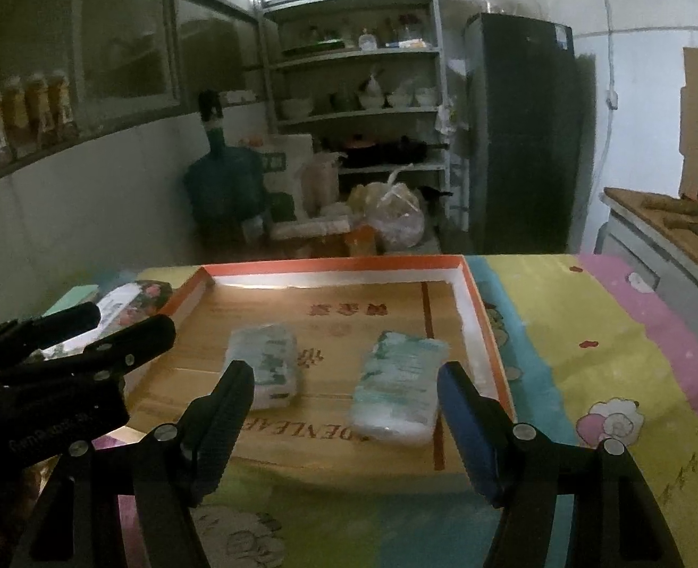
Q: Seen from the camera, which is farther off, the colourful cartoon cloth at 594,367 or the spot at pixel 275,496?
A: The colourful cartoon cloth at 594,367, I'd say.
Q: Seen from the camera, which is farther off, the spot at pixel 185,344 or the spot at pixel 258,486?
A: The spot at pixel 185,344, I'd say.
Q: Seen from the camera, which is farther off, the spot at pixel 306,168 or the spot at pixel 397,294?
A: The spot at pixel 306,168, I'd say.
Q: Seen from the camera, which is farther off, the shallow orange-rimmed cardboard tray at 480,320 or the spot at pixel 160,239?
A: The spot at pixel 160,239, I'd say.
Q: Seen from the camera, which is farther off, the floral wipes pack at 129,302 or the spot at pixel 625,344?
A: The floral wipes pack at 129,302, I'd say.
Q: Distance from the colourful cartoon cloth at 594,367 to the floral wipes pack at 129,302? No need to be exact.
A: I'd say 421 mm.
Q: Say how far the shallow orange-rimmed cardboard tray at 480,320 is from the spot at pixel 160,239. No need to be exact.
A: Somewhere around 900 mm.
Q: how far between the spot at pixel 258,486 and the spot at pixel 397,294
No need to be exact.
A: roughly 222 mm
